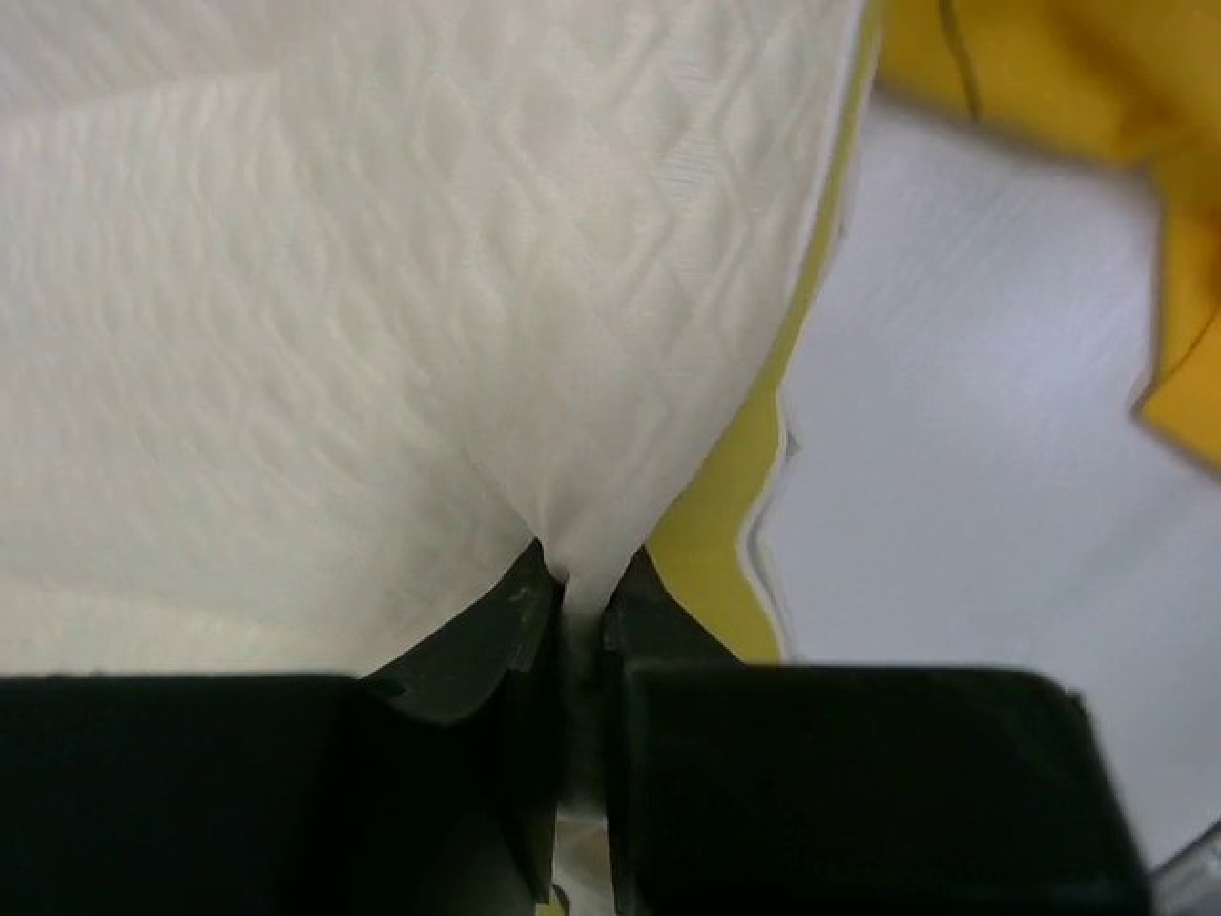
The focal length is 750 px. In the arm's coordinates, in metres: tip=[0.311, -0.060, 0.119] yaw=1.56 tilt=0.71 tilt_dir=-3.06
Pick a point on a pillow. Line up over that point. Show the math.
Pillow: pixel (382, 289)
Where the gripper would land: (628, 456)
Gap right in the image ≈ -0.066 m
Gap up in the image ≈ 0.056 m
Image right, in the arm's axes = (cos(yaw), sin(yaw)) = (cos(1.56), sin(1.56)) = (0.011, 1.000)
Image up, in the arm's axes = (-sin(yaw), cos(yaw)) = (-1.000, 0.011)
Move = gap right × image right + gap up × image up = -0.066 × (0.011, 1.000) + 0.056 × (-1.000, 0.011) = (-0.057, -0.065) m
Target = tip + move = (0.311, -0.060) + (-0.057, -0.065) = (0.254, -0.125) m
Distance to move = √((-0.057)² + (-0.065)²) = 0.086 m
Lined up already (within 0.02 m)? 0.086 ≥ 0.02, so no
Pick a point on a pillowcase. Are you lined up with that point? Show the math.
Pillowcase: pixel (1071, 77)
Where the gripper would land: (628, 456)
Gap right in the image ≈ 0.128 m
Gap up in the image ≈ 0.112 m
Image right, in the arm's axes = (cos(yaw), sin(yaw)) = (cos(1.56), sin(1.56)) = (0.011, 1.000)
Image up, in the arm's axes = (-sin(yaw), cos(yaw)) = (-1.000, 0.011)
Move = gap right × image right + gap up × image up = 0.128 × (0.011, 1.000) + 0.112 × (-1.000, 0.011) = (-0.111, 0.129) m
Target = tip + move = (0.311, -0.060) + (-0.111, 0.129) = (0.200, 0.069) m
Distance to move = √((-0.111)² + 0.129²) = 0.170 m
Lined up (within 0.02 m)? 0.170 ≥ 0.02, so no
